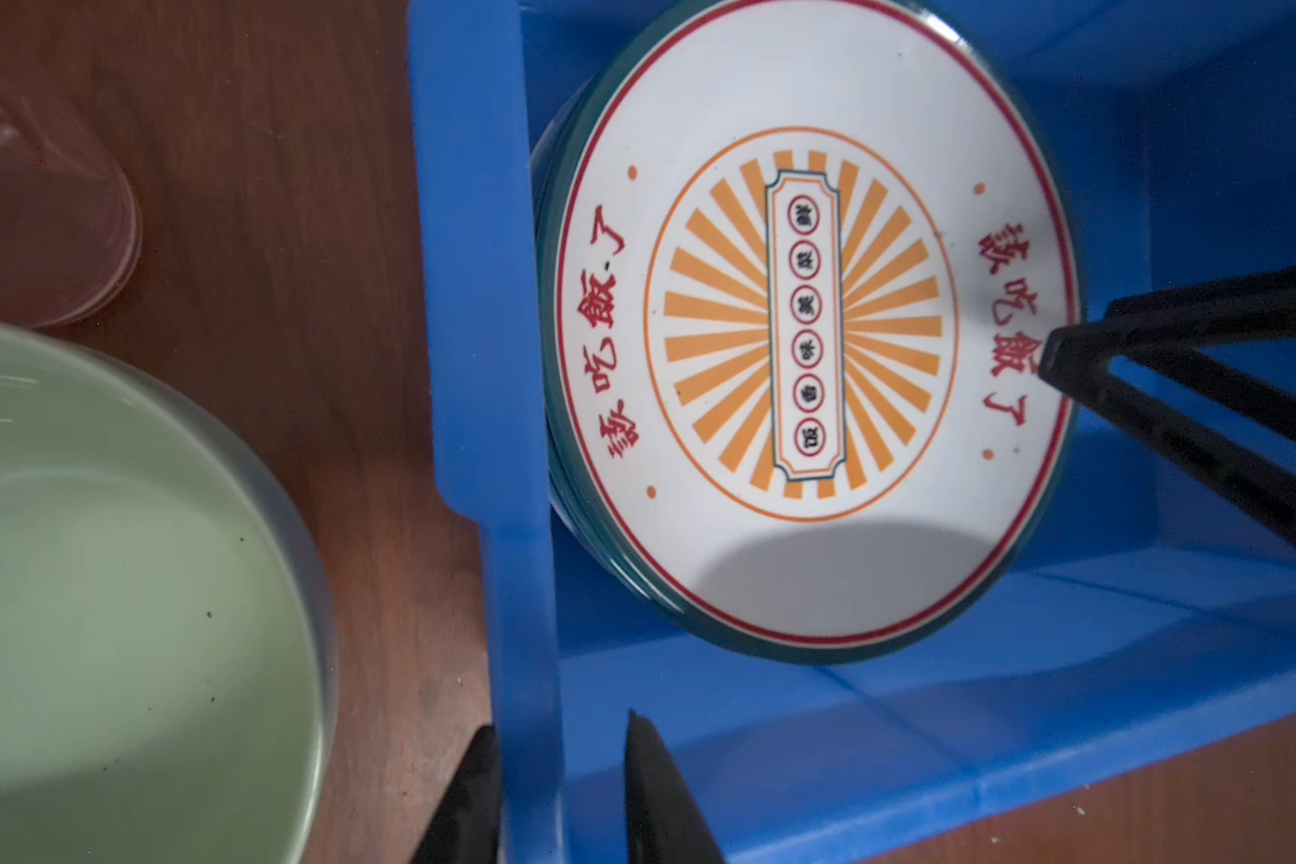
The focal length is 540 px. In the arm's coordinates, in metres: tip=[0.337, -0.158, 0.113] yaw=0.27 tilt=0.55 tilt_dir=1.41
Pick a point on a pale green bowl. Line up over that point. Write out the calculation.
Pale green bowl: pixel (25, 562)
Spot straight below the gripper: (561, 743)
Gap right in the picture ~ -0.137 m
Gap up in the picture ~ 0.019 m
Picture right, in the arm's axes = (cos(yaw), sin(yaw)) = (cos(0.27), sin(0.27)) = (0.964, 0.267)
Picture up, in the arm's axes = (-sin(yaw), cos(yaw)) = (-0.267, 0.964)
Move = gap right * picture right + gap up * picture up = -0.137 * (0.964, 0.267) + 0.019 * (-0.267, 0.964) = (-0.137, -0.018) m
Target = tip + move = (0.337, -0.158) + (-0.137, -0.018) = (0.200, -0.176) m
Length of the move = sqrt((-0.137)**2 + (-0.018)**2) = 0.138 m
Already lined up (within 0.02 m)? 0.138 >= 0.02, so no
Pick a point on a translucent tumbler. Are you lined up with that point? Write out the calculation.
Translucent tumbler: pixel (14, 208)
Spot straight below the gripper: (561, 743)
Gap right in the picture ~ -0.140 m
Gap up in the picture ~ 0.117 m
Picture right, in the arm's axes = (cos(yaw), sin(yaw)) = (cos(0.27), sin(0.27)) = (0.964, 0.267)
Picture up, in the arm's axes = (-sin(yaw), cos(yaw)) = (-0.267, 0.964)
Move = gap right * picture right + gap up * picture up = -0.140 * (0.964, 0.267) + 0.117 * (-0.267, 0.964) = (-0.166, 0.075) m
Target = tip + move = (0.337, -0.158) + (-0.166, 0.075) = (0.171, -0.083) m
Length of the move = sqrt((-0.166)**2 + 0.075**2) = 0.182 m
Lined up (within 0.02 m)? 0.182 >= 0.02, so no
